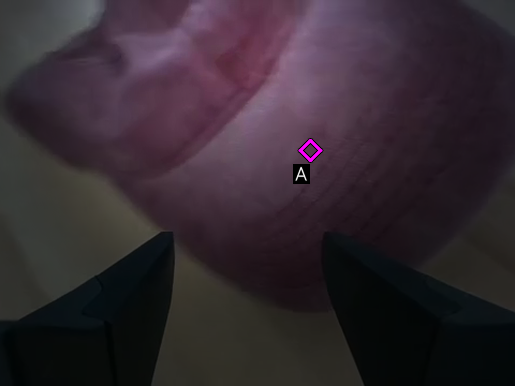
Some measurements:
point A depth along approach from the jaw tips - 3.8 cm.
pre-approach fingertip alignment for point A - Right by 2.4 cm; up by 2.4 cm.
